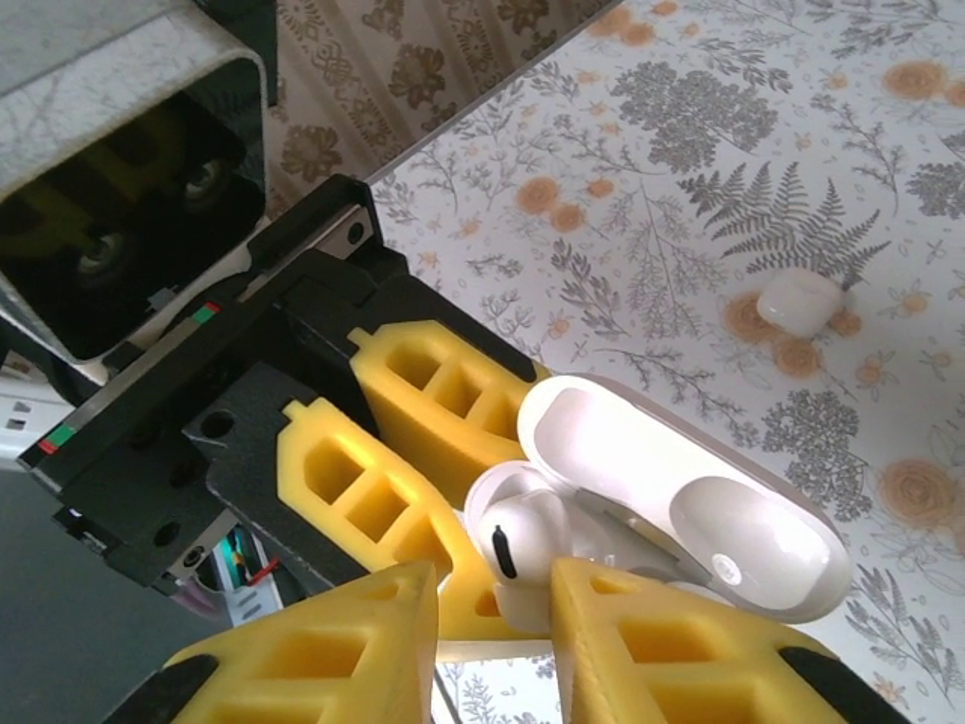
Seen through the back of a slide of this image, which side holds the charging case seen at x=751, y=542, right or left?
left

Were the photo reflected across its horizontal midline, where would the small stubby white plastic earbud seen at x=799, y=300 end up, right or left?
right

To hold on to the small stubby white plastic earbud seen at x=799, y=300 with a single half-width crop, which side should I cut away, right or left?
left

